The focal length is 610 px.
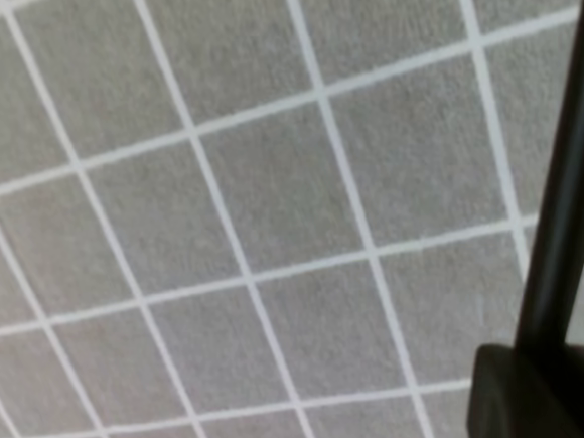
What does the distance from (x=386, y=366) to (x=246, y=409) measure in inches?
2.32

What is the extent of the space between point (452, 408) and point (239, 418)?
81 mm

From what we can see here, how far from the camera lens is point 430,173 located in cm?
18.3

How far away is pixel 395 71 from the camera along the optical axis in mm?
174

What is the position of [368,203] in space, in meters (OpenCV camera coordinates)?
(0.024, -0.005, 0.191)

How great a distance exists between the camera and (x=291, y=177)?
0.19 meters

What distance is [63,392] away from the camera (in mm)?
252

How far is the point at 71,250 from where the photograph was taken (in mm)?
223

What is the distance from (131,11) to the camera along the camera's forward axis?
18.4 cm

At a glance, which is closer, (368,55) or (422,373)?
(368,55)

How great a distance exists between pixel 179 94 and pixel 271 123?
0.03 metres

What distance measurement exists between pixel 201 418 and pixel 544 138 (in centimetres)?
16.2

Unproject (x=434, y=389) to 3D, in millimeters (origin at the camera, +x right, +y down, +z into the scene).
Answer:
(49, 59, 212)

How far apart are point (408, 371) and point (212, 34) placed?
12.8 centimetres

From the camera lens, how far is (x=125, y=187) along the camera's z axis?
208 millimetres

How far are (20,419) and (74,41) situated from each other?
0.547ft

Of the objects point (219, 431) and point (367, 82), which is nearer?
point (367, 82)

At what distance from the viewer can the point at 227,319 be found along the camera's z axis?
22.0 centimetres

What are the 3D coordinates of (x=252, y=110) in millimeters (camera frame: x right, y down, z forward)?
(-12, -33, 187)

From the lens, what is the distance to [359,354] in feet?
0.70

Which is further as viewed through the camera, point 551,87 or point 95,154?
point 95,154
